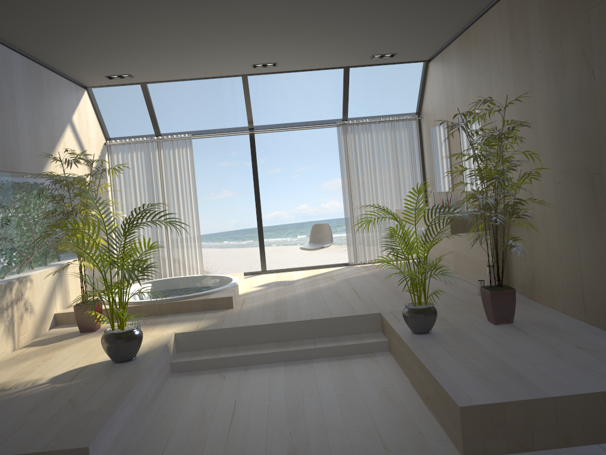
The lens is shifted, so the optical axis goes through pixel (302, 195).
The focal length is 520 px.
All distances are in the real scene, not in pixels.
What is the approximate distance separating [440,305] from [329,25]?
2.89 meters

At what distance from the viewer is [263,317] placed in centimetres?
493

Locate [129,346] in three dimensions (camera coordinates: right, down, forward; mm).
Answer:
(-1267, 1098, 3833)

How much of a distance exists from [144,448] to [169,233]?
4638mm

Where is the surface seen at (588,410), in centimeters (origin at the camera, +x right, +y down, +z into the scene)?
(144, 108, 265)

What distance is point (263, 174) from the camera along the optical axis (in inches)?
704

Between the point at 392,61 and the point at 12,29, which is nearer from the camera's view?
the point at 12,29

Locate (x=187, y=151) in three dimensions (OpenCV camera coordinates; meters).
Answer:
(-1.64, -0.63, 7.44)

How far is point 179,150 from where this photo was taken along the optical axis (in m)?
7.45

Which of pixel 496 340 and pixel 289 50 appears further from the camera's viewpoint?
pixel 289 50

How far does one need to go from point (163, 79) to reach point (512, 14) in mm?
4294

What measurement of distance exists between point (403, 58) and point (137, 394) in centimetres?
518

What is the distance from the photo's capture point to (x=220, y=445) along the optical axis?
301cm

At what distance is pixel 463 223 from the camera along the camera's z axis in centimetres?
512

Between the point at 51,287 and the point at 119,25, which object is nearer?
the point at 119,25

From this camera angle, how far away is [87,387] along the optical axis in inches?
134

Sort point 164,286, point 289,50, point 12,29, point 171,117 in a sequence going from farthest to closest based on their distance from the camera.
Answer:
1. point 171,117
2. point 164,286
3. point 289,50
4. point 12,29

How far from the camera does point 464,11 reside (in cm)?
512

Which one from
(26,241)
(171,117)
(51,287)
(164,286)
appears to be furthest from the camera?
(171,117)

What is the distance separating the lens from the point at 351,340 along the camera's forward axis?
14.8ft

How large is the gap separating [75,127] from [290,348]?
12.8 ft

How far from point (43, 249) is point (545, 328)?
4.69 m

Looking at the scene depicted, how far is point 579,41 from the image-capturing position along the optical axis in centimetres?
363
